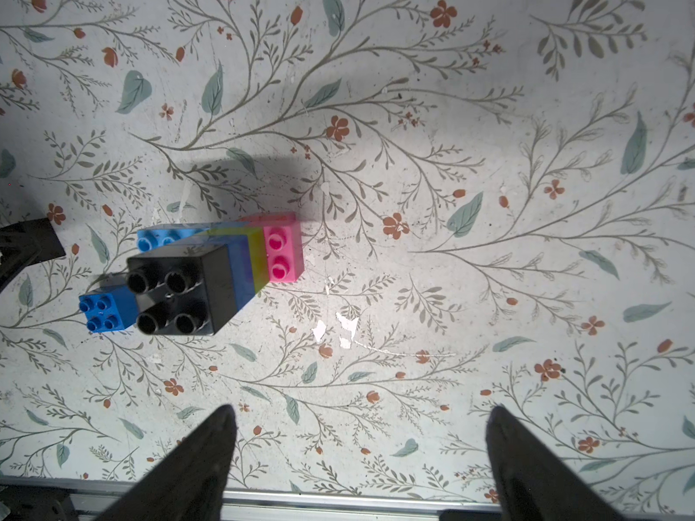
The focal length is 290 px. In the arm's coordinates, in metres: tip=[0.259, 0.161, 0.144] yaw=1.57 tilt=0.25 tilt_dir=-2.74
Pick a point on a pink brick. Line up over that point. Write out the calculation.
Pink brick: pixel (282, 229)
Where the gripper would land: (383, 280)
Offset right in the image ≈ -0.056 m
Offset up in the image ≈ 0.045 m
Image right, in the arm's axes = (cos(yaw), sin(yaw)) = (cos(1.57), sin(1.57)) = (0.001, 1.000)
Image up, in the arm's axes = (-sin(yaw), cos(yaw)) = (-1.000, 0.001)
Move = offset right * image right + offset up * image up = -0.056 * (0.001, 1.000) + 0.045 * (-1.000, 0.001) = (-0.045, -0.056) m
New position = tip + move = (0.259, 0.161) + (-0.045, -0.056) = (0.214, 0.105) m
Length of the move = sqrt((-0.045)^2 + (-0.056)^2) = 0.072 m
Lined up to begin with (within 0.02 m)? 0.072 >= 0.02, so no
